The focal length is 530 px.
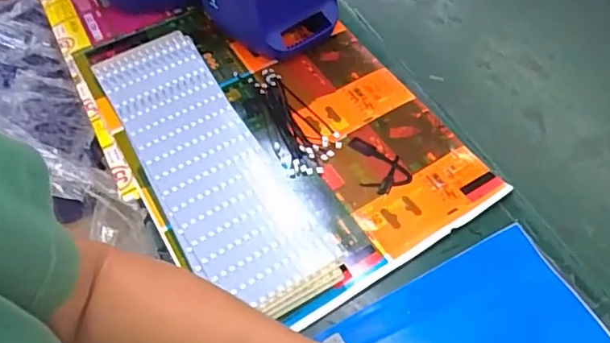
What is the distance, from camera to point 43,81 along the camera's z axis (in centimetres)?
113.8

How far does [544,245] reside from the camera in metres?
0.554

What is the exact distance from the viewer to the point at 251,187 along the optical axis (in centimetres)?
64.4

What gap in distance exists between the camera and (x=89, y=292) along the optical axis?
1.142ft

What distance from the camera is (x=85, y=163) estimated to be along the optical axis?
1.006 metres

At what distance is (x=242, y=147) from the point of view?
2.242 ft

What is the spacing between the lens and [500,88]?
704 millimetres

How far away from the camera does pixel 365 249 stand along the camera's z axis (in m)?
0.585

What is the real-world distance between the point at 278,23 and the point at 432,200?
321 mm

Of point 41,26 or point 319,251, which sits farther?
point 41,26

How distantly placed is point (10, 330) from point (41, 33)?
113.3 cm

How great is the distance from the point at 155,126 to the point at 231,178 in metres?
0.138

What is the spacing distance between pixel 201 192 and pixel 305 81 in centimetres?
21.1

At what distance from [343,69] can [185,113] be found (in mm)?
221

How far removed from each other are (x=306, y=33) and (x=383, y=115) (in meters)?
0.183

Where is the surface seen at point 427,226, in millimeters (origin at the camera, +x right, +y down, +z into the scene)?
(141, 63, 587)

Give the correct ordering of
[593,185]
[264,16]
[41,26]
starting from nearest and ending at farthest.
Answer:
[593,185] → [264,16] → [41,26]

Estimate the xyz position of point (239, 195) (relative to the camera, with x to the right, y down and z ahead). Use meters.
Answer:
(-0.074, 0.028, 0.640)

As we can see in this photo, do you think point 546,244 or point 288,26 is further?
point 288,26

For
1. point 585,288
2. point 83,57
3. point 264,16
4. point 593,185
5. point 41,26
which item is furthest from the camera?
point 41,26

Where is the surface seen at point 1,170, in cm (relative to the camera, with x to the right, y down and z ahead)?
(-15.7, 0.0, 30.6)

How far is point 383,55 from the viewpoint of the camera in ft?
2.482

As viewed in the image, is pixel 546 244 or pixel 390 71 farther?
pixel 390 71
